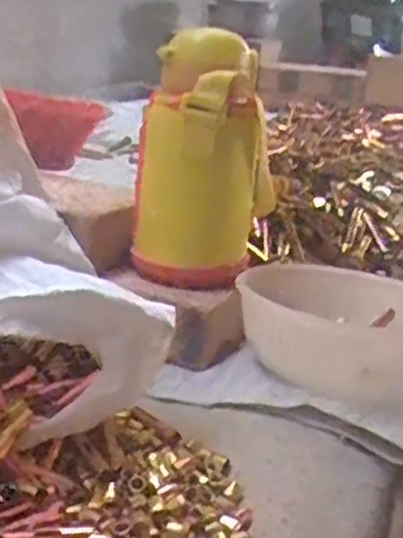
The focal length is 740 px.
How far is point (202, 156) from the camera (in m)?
0.535
